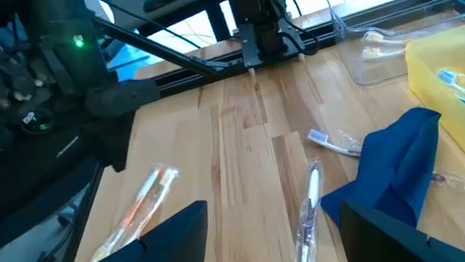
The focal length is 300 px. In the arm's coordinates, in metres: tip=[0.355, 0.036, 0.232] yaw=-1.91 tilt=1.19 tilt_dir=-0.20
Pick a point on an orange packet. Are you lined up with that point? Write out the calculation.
Orange packet: at (136, 211)
Going straight down, the gripper lands: below the picture
Error right in the picture ≈ -0.269 m
Error up in the picture ≈ 0.215 m
Picture right, in the arm's axes = (cos(yaw), sin(yaw)) = (cos(-1.91), sin(-1.91)) = (-0.333, -0.943)
Picture up, in the arm's axes = (-sin(yaw), cos(yaw)) = (0.943, -0.333)
Move = error right × picture right + error up × picture up = -0.269 × (-0.333, -0.943) + 0.215 × (0.943, -0.333) = (0.292, 0.182) m
Target = tip + move = (0.355, 0.036) + (0.292, 0.182) = (0.647, 0.218) m
Length of the move = √(0.292² + 0.182²) = 0.344 m
Lined up (within 0.02 m)? 0.344 ≥ 0.02, so no
